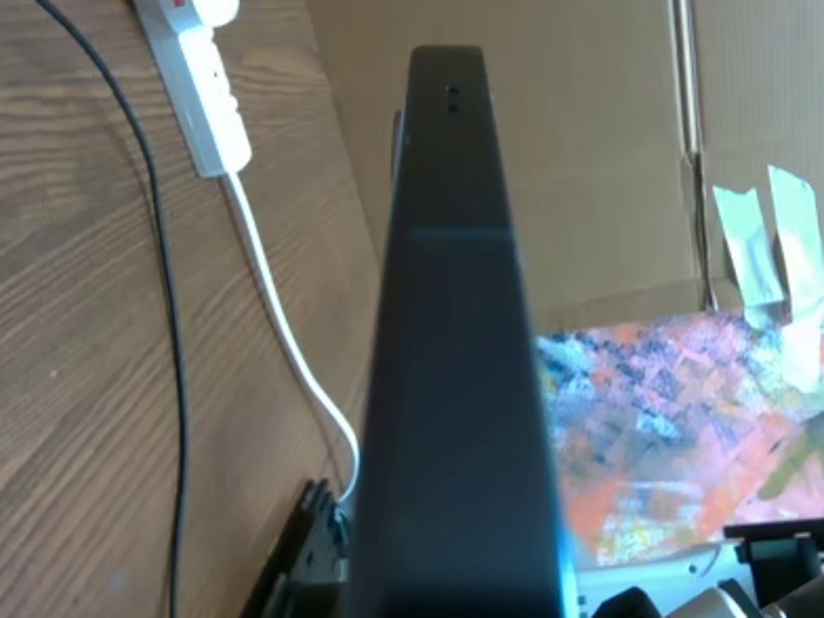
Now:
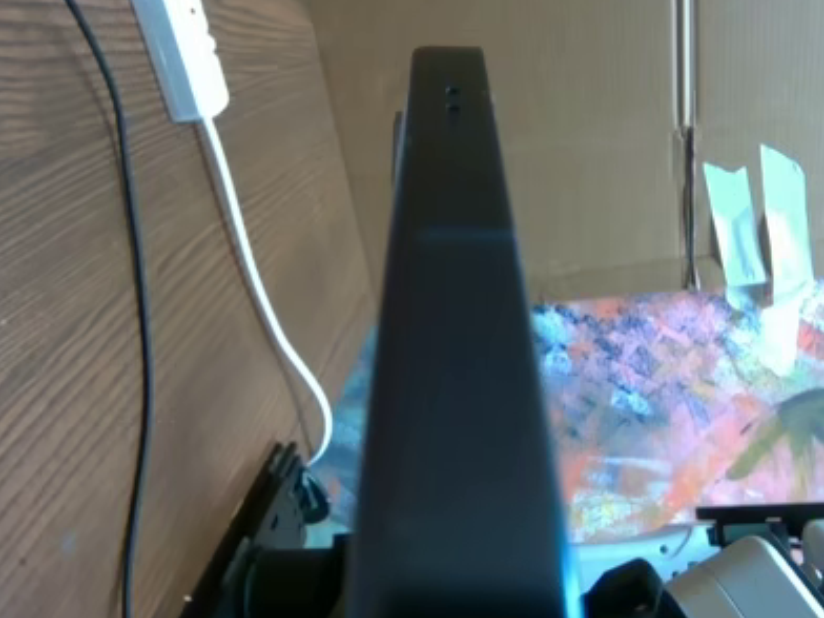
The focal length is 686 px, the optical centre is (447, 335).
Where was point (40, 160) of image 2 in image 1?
[83, 222]
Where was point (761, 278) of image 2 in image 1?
[779, 296]
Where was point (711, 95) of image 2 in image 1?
[716, 121]
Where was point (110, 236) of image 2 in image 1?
[147, 288]
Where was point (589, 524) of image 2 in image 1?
[622, 551]
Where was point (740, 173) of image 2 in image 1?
[750, 194]
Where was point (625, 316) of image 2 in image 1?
[645, 340]
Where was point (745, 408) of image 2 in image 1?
[772, 427]
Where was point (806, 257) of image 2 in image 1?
[822, 273]
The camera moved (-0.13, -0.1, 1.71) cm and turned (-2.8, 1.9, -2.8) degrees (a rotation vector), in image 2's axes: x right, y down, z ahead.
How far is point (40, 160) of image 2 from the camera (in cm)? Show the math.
Match in image 1: (83, 222)
Lens distortion: small
With the camera's turn undone = (83, 222) rotated by (2.8, -1.9, 2.8) degrees = (56, 166)
Parallax in x = 56 - 40 = 16 px
Pixels from centre = 56 - 447 = -391 px
Depth = (focal length · move right - pixels from centre · move ahead) / parallax = (686 · (-0.13) - (-391) · 1.71) / 16 = (-89.18 - (-668.61)) / 16 = 579.43 / 16 = 36.2 cm
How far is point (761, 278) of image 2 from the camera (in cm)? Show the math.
Match in image 1: (779, 296)
Lens distortion: small
With the camera's turn undone = (779, 296) rotated by (2.8, -1.9, 2.8) degrees = (755, 279)
Parallax in x = 755 - 761 = -6 px, too small to triangulate
Estimated depth ≈ 91.6 cm
